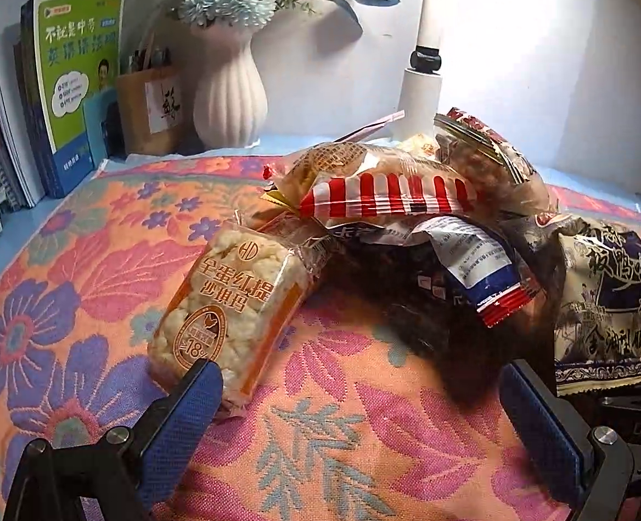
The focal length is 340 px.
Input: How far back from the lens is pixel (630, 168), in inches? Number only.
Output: 15.8
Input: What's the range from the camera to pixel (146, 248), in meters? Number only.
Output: 0.234
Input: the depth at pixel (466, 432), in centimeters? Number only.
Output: 13.6
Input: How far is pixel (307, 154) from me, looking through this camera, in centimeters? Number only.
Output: 19.4
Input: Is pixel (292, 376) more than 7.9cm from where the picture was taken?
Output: yes
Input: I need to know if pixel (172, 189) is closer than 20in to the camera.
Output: yes
